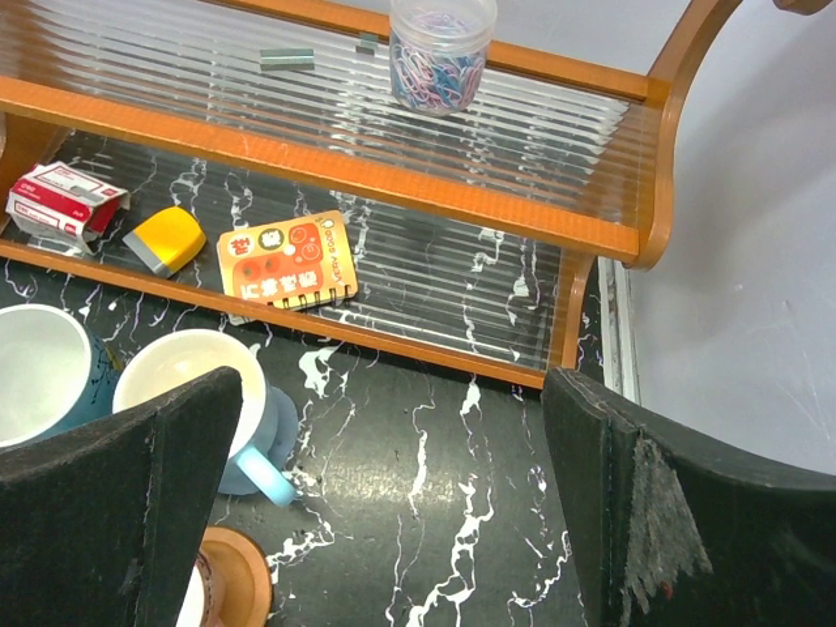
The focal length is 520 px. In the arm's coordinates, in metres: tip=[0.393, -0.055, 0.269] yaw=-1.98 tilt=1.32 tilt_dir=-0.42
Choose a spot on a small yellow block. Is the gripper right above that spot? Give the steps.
Small yellow block: pixel (170, 238)
Where the gripper would land: (378, 487)
Gap right in the picture ≈ -0.172 m
Gap up in the picture ≈ 0.188 m
Picture right, in the arm's axes = (cos(yaw), sin(yaw)) = (cos(-1.98), sin(-1.98)) = (-0.398, -0.917)
Picture up, in the arm's axes = (-sin(yaw), cos(yaw)) = (0.917, -0.398)
Move = gap right * picture right + gap up * picture up = -0.172 * (-0.398, -0.917) + 0.188 * (0.917, -0.398) = (0.241, 0.083) m
Target = tip + move = (0.393, -0.055) + (0.241, 0.083) = (0.634, 0.028) m
Length of the move = sqrt(0.241^2 + 0.083^2) = 0.255 m
Lined up (within 0.02 m)? 0.255 >= 0.02, so no
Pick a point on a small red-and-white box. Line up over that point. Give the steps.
Small red-and-white box: pixel (56, 203)
Where the gripper would land: (378, 487)
Gap right in the picture ≈ -0.259 m
Gap up in the picture ≈ 0.207 m
Picture right, in the arm's axes = (cos(yaw), sin(yaw)) = (cos(-1.98), sin(-1.98)) = (-0.398, -0.917)
Picture up, in the arm's axes = (-sin(yaw), cos(yaw)) = (0.917, -0.398)
Move = gap right * picture right + gap up * picture up = -0.259 * (-0.398, -0.917) + 0.207 * (0.917, -0.398) = (0.293, 0.155) m
Target = tip + move = (0.393, -0.055) + (0.293, 0.155) = (0.686, 0.100) m
Length of the move = sqrt(0.293^2 + 0.155^2) = 0.331 m
Lined up before moving (within 0.02 m)? 0.331 >= 0.02, so no
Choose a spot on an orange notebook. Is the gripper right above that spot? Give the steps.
Orange notebook: pixel (291, 264)
Where the gripper would land: (378, 487)
Gap right in the picture ≈ -0.075 m
Gap up in the picture ≈ 0.172 m
Picture right, in the arm's axes = (cos(yaw), sin(yaw)) = (cos(-1.98), sin(-1.98)) = (-0.398, -0.917)
Picture up, in the arm's axes = (-sin(yaw), cos(yaw)) = (0.917, -0.398)
Move = gap right * picture right + gap up * picture up = -0.075 * (-0.398, -0.917) + 0.172 * (0.917, -0.398) = (0.188, 0.000) m
Target = tip + move = (0.393, -0.055) + (0.188, 0.000) = (0.581, -0.055) m
Length of the move = sqrt(0.188^2 + 0.000^2) = 0.188 m
Lined up (within 0.02 m)? 0.188 >= 0.02, so no
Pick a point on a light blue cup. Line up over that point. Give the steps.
Light blue cup: pixel (59, 372)
Where the gripper would land: (378, 487)
Gap right in the picture ≈ -0.217 m
Gap up in the picture ≈ 0.066 m
Picture right, in the arm's axes = (cos(yaw), sin(yaw)) = (cos(-1.98), sin(-1.98)) = (-0.398, -0.917)
Picture up, in the arm's axes = (-sin(yaw), cos(yaw)) = (0.917, -0.398)
Move = gap right * picture right + gap up * picture up = -0.217 * (-0.398, -0.917) + 0.066 * (0.917, -0.398) = (0.147, 0.173) m
Target = tip + move = (0.393, -0.055) + (0.147, 0.173) = (0.540, 0.118) m
Length of the move = sqrt(0.147^2 + 0.173^2) = 0.227 m
Lined up before moving (within 0.02 m)? 0.227 >= 0.02, so no
